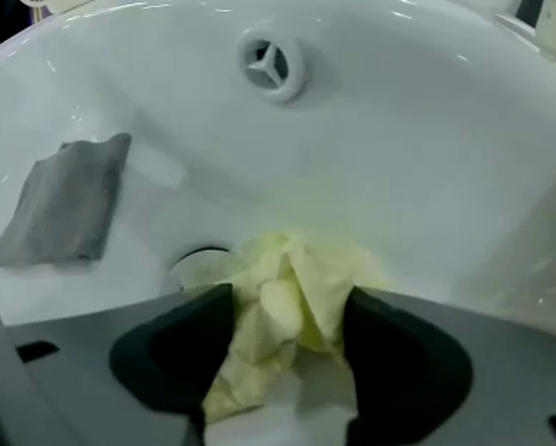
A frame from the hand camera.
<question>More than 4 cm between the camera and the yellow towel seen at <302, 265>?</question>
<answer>Yes</answer>
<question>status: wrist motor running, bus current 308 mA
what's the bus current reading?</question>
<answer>308 mA</answer>
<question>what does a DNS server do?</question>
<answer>It translates domain names into IP addresses.</answer>
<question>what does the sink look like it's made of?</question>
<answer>It looks like glossy white ceramic.</answer>
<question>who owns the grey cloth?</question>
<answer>can't tell from the photo</answer>
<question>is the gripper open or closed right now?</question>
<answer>partly open, fingers apart</answer>
